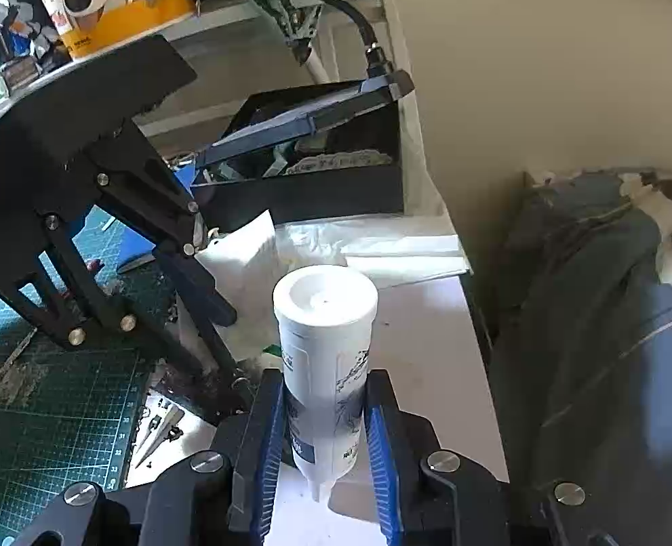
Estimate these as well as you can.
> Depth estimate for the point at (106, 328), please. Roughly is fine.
From where the picture was taken, the point at (106, 328) is about 17 centimetres away.
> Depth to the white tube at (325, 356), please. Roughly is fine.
Seen from the camera, the white tube at (325, 356) lies at a depth of 9 centimetres.
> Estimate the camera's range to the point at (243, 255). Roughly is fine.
The depth of the point at (243, 255) is 26 centimetres.
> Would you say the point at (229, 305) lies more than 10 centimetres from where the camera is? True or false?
True.
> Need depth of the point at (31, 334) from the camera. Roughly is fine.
From where the picture was taken, the point at (31, 334) is about 25 centimetres away.
